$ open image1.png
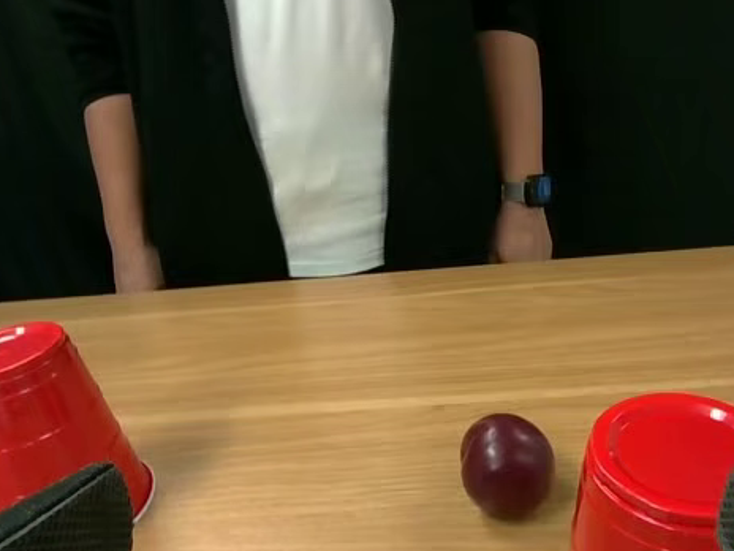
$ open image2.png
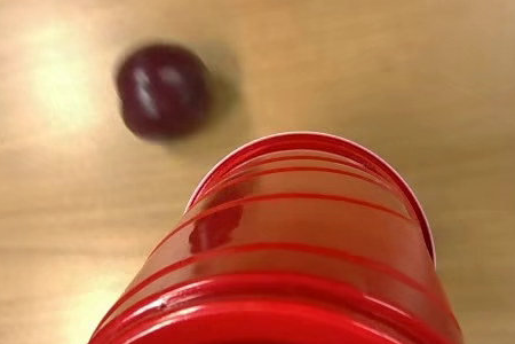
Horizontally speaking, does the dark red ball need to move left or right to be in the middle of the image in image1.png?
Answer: Left.
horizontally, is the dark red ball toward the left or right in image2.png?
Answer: Left.
